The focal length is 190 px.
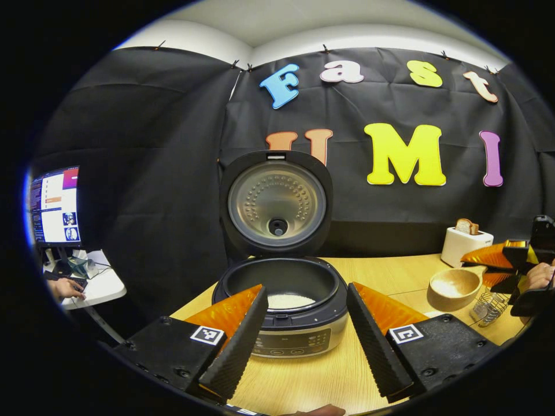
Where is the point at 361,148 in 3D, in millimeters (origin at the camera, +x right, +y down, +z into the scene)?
(325, -275, 637)

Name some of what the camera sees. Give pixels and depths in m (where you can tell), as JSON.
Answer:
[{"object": "rice cooker", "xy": [282, 295], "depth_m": 0.365}, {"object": "wooden table", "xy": [312, 375]}]

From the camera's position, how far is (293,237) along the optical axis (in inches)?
14.32

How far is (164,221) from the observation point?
72.5cm

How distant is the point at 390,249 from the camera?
626 mm

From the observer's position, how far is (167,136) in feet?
2.269

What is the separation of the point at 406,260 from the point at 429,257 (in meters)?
0.112

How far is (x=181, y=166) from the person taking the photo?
761 mm

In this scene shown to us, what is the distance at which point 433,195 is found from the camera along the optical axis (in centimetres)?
50.6

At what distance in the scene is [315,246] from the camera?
0.368 metres

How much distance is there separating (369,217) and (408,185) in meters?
0.211

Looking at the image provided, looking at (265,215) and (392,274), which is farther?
(392,274)

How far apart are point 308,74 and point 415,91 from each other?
54.5 cm

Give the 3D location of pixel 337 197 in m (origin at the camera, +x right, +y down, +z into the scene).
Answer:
(0.232, -0.046, 0.686)

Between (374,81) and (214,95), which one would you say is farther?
(214,95)

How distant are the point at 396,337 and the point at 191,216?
2.911 ft

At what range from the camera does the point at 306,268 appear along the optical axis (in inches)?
13.44
